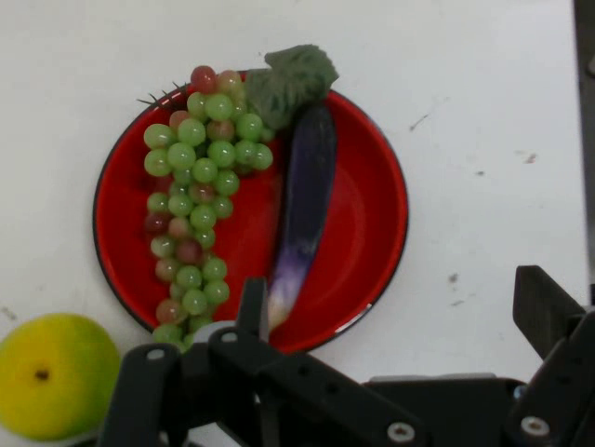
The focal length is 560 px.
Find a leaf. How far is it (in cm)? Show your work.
Location: (300, 76)
Edge pixels: (269, 53), (305, 102)
Size in pixels = √((305 − 269)² + (102 − 53)²) = 61 px
Physical size ≈ 5.2 cm
Depth = focal length × physical size / size in pixels = 560 × 5.2 / 61 = 47.7 cm
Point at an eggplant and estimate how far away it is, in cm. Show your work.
Location: (310, 174)
Edge pixels: (289, 313), (321, 103)
Size in pixels = √((321 − 289)² + (313 − 103)²) = 212 px
Physical size ≈ 17.2 cm
Depth = focal length × physical size / size in pixels = 560 × 17.2 / 212 = 45.4 cm
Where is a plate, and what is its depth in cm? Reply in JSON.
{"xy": [363, 242], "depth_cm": 46.1}
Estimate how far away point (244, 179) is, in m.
0.479
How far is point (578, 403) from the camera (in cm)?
9.9
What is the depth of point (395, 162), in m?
0.452
